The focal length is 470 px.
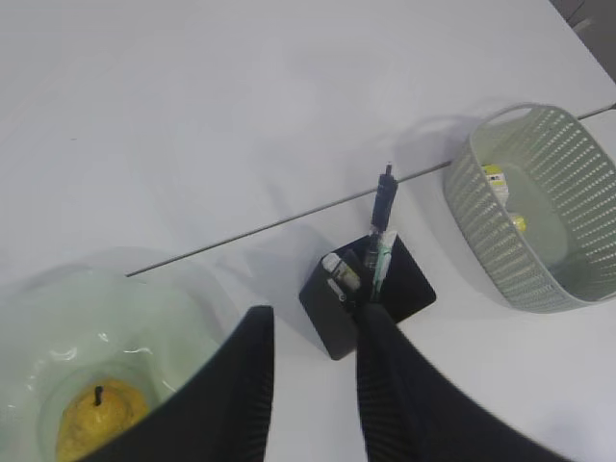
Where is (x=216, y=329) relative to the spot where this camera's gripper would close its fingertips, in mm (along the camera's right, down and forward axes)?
(-88, 75, 321)

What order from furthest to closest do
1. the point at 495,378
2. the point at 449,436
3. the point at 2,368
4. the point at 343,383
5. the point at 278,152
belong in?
the point at 278,152, the point at 495,378, the point at 343,383, the point at 2,368, the point at 449,436

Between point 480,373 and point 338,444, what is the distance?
0.527 ft

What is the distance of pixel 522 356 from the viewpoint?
1.611 feet

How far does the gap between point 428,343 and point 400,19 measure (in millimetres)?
456

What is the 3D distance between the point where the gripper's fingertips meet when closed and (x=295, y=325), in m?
0.346

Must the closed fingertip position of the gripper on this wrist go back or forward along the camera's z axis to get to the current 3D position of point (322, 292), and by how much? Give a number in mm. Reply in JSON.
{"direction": "forward", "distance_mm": 275}

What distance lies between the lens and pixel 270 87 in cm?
58.1

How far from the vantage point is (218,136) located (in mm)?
535

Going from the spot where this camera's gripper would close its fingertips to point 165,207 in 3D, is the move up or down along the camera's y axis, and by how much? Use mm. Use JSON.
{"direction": "up", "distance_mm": 39}

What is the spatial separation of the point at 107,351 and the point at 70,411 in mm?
78

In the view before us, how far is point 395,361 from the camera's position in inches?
3.53

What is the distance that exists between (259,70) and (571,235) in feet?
1.390

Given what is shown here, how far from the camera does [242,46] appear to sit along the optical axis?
600 mm

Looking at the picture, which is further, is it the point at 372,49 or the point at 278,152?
the point at 372,49

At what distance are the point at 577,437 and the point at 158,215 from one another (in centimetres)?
46.7

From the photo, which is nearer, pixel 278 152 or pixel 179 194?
pixel 179 194

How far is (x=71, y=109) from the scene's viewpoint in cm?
51.2

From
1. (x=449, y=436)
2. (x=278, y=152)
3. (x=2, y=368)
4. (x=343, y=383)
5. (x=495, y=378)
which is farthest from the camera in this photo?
(x=278, y=152)

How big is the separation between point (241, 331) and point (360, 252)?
0.310 m

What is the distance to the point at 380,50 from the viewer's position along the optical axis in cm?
64.7

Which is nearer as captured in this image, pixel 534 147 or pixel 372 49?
pixel 534 147

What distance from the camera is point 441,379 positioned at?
0.085m

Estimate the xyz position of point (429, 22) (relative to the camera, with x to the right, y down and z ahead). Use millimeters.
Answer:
(176, -278, 692)

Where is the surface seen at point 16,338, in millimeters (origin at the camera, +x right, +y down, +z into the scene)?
(-231, 98, 379)

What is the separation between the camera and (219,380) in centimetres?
8.3

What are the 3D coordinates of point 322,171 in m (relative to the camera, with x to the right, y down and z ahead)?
(0.016, -0.049, 0.543)
